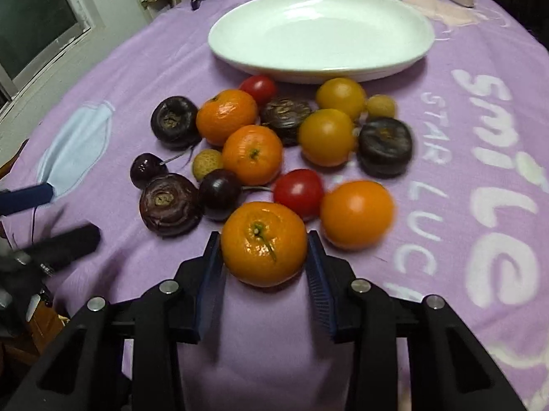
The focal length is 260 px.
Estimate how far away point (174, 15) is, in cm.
48.2
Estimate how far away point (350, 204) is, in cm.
11.5
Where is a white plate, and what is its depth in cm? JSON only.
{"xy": [312, 35], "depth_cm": 26.9}
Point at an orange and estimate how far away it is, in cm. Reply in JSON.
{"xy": [264, 237], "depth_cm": 10.7}
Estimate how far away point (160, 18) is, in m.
0.488
